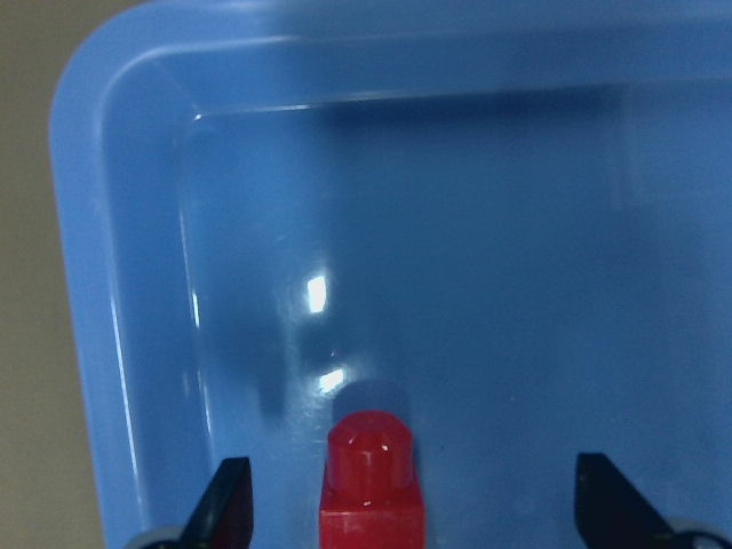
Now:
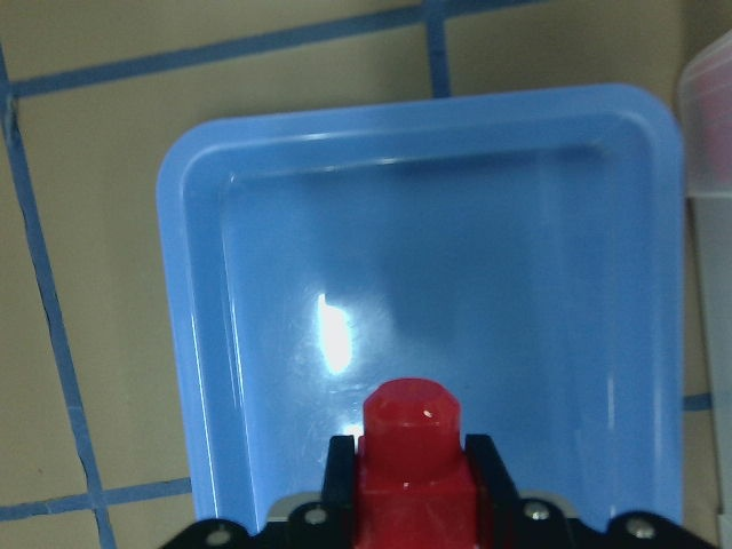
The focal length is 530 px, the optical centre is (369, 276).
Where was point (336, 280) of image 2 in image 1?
[372, 293]
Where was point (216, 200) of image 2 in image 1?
[169, 154]
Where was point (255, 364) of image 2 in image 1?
[235, 427]
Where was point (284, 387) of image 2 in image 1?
[282, 464]
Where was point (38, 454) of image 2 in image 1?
out of view
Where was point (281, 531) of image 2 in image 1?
on the gripper
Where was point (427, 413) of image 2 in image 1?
moved
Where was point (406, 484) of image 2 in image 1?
on the gripper
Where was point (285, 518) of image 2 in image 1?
on the gripper
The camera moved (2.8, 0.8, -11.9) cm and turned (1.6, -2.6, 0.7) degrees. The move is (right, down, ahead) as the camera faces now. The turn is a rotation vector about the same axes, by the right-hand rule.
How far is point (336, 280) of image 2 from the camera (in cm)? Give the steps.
In image 1: (372, 293)
Lens distortion: small
With the camera's turn undone = (372, 293) rotated by (-1.6, 2.6, -0.7) degrees = (396, 308)
Disparity in x = 396 - 336 = 60 px
Pixels from centre = 396 - 369 = 27 px
Depth = (focal length × move right - pixels from centre × move ahead) / disparity = (530 × 2.8 - 27 × (-11.9)) / 60 = (1484 - (-321.3)) / 60 = 1805.3 / 60 = 30.1 cm
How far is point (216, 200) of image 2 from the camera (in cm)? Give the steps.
In image 1: (169, 154)
Lens distortion: small
With the camera's turn undone = (169, 154) rotated by (-1.6, 2.6, -0.7) degrees = (196, 174)
Disparity in y = 174 - 200 = -26 px
Pixels from centre = 174 - 276 = -102 px
Depth = (focal length × move down - pixels from centre × move ahead) / disparity = (530 × 0.8 - (-102) × (-11.9)) / (-26) = (424 - 1213.8) / (-26) = -789.8 / (-26) = 30.4 cm
